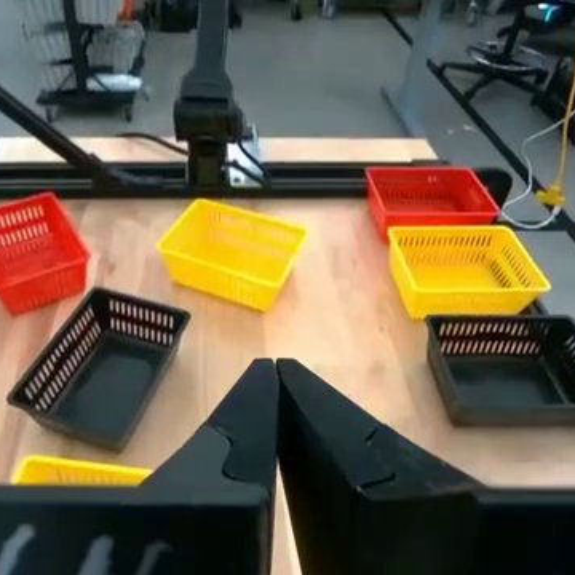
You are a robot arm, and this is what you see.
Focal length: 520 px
Imagine someone sliding the yellow basket seen at (229, 248) over to the black basket seen at (83, 390). Right or left, in the image?
A: right
B: left
Answer:
B
Relative to the photo, should the black basket seen at (83, 390) be pushed down or up so it arrives at the yellow basket seen at (229, 248)?
A: up
B: down
Answer:
A
Quick check: is the yellow basket seen at (229, 248) more than 10 cm wide?
A: No
B: Yes
Answer:
B
